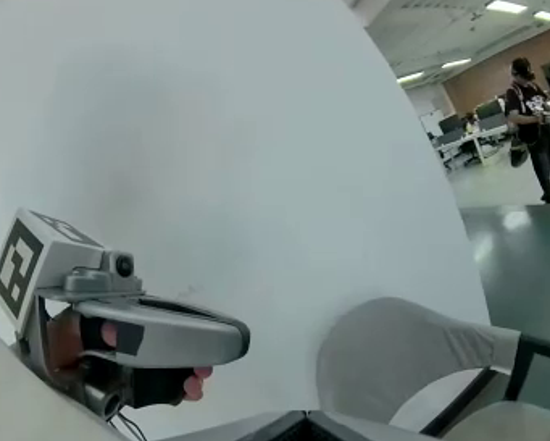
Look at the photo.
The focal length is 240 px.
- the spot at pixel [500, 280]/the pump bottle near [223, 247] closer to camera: Not visible.
- white wall position in the image: [200, 91]
